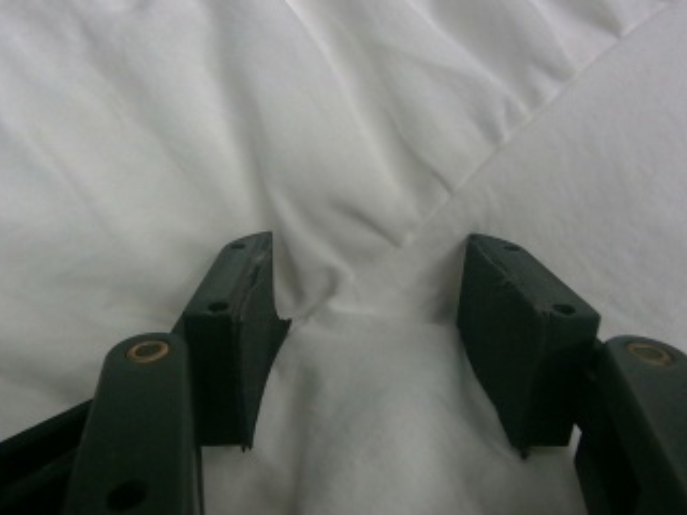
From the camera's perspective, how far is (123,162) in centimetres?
14.3

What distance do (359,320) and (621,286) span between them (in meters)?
0.070

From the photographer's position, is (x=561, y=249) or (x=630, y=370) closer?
(x=630, y=370)

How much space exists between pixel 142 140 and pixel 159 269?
0.174ft

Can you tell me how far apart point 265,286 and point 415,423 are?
40mm

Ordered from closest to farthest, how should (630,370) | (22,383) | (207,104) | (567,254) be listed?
(630,370) < (22,383) < (567,254) < (207,104)

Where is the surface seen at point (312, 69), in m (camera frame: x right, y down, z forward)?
(-0.011, -0.065, 0.160)

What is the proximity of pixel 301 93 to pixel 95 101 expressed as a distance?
2.73 inches

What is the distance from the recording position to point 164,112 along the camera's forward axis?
5.95 inches

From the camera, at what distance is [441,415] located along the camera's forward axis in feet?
0.302

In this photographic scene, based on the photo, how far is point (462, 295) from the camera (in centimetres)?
11.0

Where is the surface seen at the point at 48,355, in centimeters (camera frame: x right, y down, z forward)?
(-6.5, 2.1, 9.9)

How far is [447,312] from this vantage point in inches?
4.52

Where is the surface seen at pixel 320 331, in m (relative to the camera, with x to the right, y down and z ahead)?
(-0.006, 0.018, 0.112)

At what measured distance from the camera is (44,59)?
16.0cm

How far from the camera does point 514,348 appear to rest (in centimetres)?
8.4

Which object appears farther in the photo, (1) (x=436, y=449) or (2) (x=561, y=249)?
(2) (x=561, y=249)

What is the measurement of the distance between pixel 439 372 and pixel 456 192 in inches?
2.53

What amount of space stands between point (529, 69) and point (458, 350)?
11.5 centimetres

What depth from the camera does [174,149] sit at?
146mm

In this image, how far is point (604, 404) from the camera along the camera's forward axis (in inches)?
2.84

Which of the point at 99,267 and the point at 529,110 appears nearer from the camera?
the point at 99,267

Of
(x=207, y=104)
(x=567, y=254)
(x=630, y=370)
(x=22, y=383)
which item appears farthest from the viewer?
(x=207, y=104)
